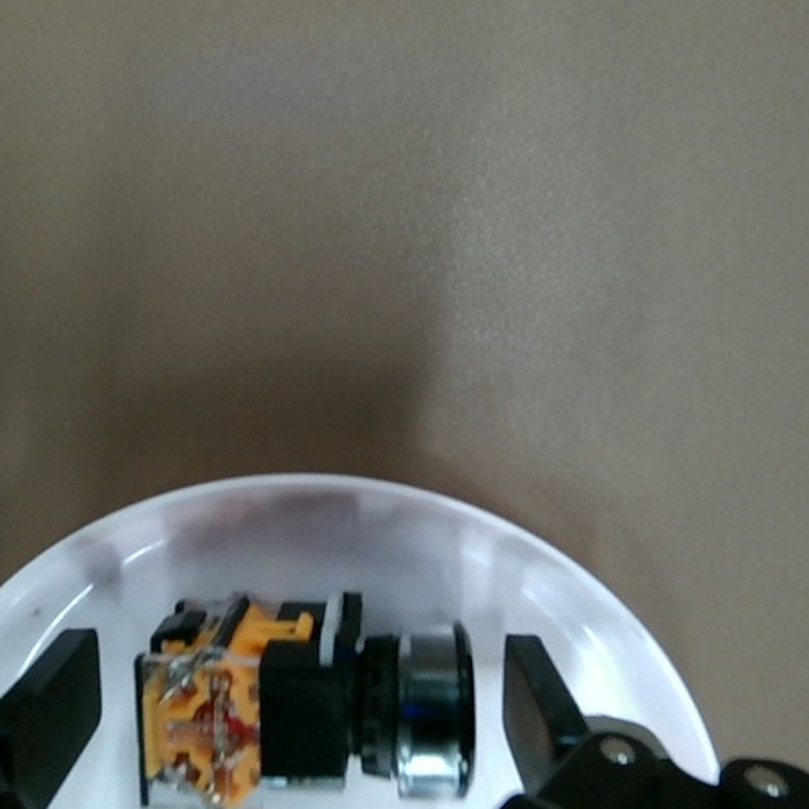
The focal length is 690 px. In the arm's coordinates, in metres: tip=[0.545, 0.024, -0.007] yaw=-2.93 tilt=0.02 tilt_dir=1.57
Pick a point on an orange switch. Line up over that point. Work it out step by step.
Orange switch: at (298, 720)
Where the gripper would land: (308, 651)
Offset right in the picture ≈ -0.001 m
Offset up in the picture ≈ 0.001 m
Picture right, in the arm's axes = (cos(yaw), sin(yaw)) = (cos(-2.93), sin(-2.93)) = (-0.978, -0.210)
Picture up, in the arm's axes = (-sin(yaw), cos(yaw)) = (0.210, -0.978)
Move = offset right × picture right + offset up × picture up = -0.001 × (-0.978, -0.210) + 0.001 × (0.210, -0.978) = (0.001, -0.001) m
New position = tip + move = (0.545, 0.024) + (0.001, -0.001) = (0.546, 0.023) m
Distance to move = √(0.001² + (-0.001)²) = 0.001 m
Lined up to begin with (within 0.02 m)? 0.001 < 0.02, so yes
